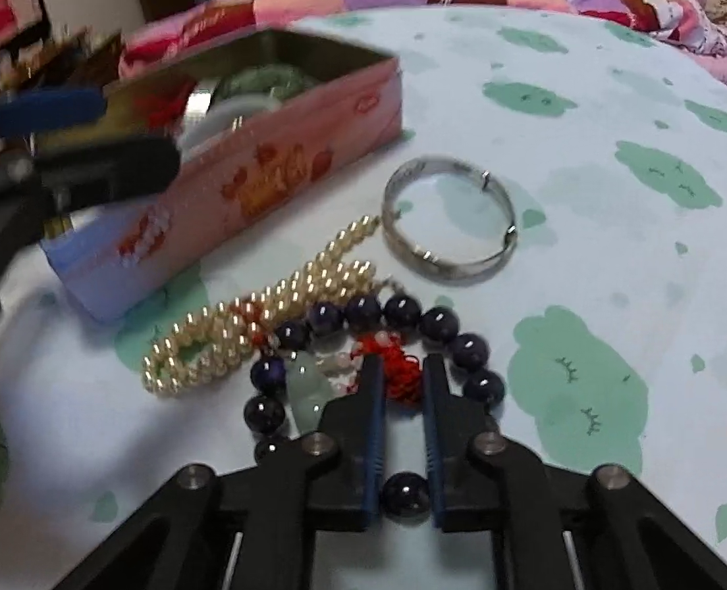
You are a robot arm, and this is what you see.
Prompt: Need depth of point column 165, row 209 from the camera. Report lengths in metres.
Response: 0.144

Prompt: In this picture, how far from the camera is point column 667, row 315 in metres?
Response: 0.126

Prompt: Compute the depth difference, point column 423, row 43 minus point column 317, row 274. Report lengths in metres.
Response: 0.141

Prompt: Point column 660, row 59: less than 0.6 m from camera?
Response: Yes

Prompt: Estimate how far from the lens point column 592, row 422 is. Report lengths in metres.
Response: 0.110

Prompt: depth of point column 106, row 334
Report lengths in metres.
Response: 0.149

